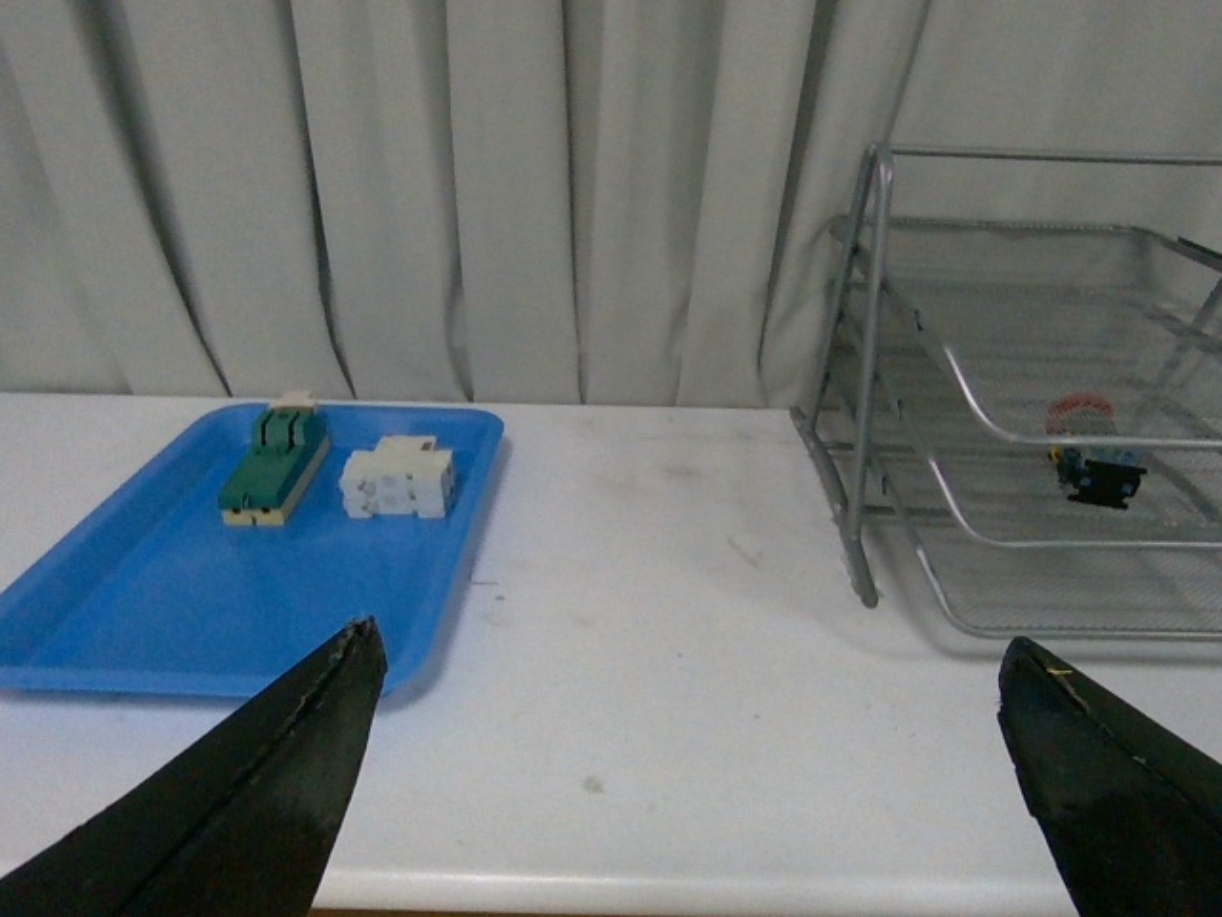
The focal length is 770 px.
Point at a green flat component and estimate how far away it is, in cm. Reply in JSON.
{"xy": [268, 474], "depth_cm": 58.2}
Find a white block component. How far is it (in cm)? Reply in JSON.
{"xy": [396, 478], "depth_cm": 56.7}
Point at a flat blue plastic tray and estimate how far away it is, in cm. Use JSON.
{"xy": [115, 612], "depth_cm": 49.5}
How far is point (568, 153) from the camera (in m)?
0.619
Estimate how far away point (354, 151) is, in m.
0.618
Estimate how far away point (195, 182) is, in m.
0.633
